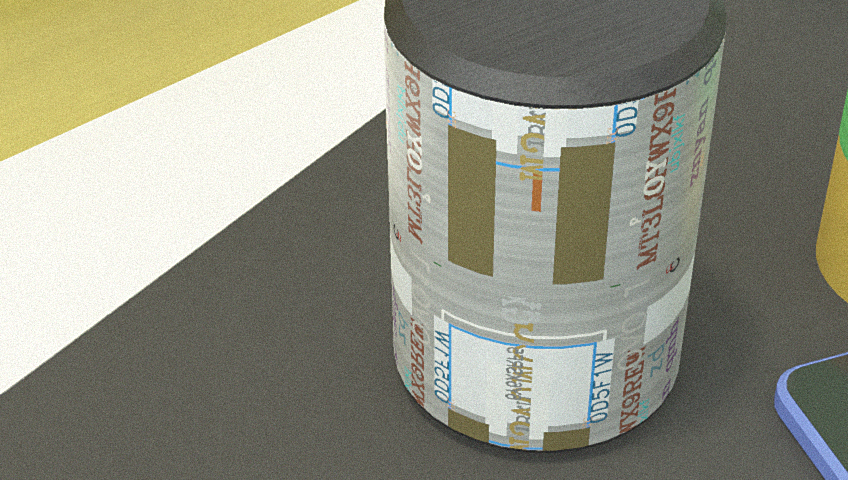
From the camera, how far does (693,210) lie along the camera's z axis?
338 millimetres

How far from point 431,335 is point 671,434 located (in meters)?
0.068

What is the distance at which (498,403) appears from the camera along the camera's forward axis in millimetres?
353

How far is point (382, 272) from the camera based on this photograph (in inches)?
16.52

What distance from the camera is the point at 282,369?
0.390m

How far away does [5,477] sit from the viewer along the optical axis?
363 mm

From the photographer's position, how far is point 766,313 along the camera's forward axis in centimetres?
40.5

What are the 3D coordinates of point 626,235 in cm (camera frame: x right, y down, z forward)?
(4.4, -0.1, 32.2)

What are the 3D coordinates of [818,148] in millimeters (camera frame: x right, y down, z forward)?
(122, -28, 462)

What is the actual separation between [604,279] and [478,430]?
57mm

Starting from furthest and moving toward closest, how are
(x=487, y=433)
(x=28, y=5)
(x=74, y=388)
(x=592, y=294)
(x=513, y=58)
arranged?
(x=28, y=5) → (x=74, y=388) → (x=487, y=433) → (x=592, y=294) → (x=513, y=58)

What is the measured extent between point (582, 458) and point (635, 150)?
3.65 inches

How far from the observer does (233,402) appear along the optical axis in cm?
38.2

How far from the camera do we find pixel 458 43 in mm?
307

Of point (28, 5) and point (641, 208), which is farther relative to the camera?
point (28, 5)

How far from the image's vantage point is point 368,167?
1.499 ft

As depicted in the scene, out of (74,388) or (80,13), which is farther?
(80,13)

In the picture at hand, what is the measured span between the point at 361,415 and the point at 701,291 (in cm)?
10.3

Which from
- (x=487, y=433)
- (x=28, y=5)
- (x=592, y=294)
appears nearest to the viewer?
(x=592, y=294)

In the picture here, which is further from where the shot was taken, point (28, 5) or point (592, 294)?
point (28, 5)

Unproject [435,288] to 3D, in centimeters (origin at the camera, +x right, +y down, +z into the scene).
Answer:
(0.3, 1.1, 34.2)

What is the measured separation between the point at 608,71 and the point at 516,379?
8.3 cm
